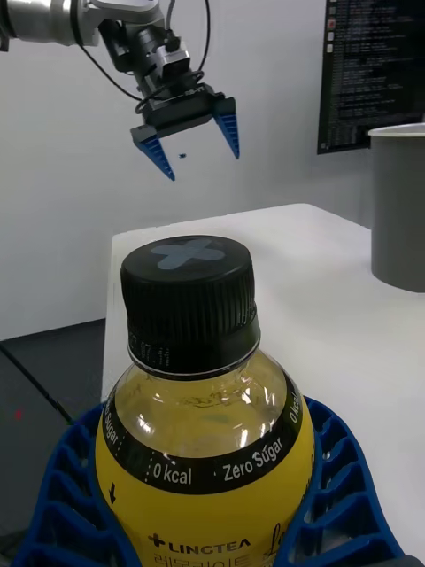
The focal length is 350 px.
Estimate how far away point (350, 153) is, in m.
1.977
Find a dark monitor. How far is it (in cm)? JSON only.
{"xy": [371, 64], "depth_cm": 145.7}
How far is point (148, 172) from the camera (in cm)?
172.8
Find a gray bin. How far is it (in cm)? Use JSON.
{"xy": [398, 160], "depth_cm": 46.5}
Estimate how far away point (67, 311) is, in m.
1.884
